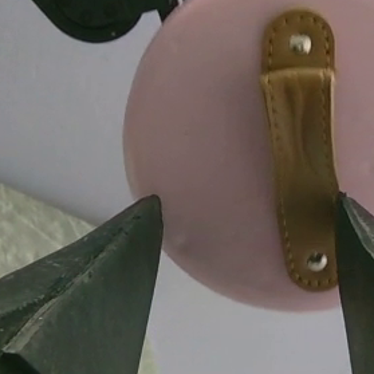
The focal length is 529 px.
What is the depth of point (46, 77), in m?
0.764
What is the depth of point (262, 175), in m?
0.149
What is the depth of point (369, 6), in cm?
14.1
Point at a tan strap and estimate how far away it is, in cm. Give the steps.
Pixel: (303, 153)
Endpoints: (296, 11), (304, 288)
Span in pixels = sqrt((304 - 296)**2 + (288 - 11)**2) = 277 px
True span ~ 7.9 cm
Depth = focal length * true span / span in pixels = 529 * 7.9 / 277 = 15.1 cm
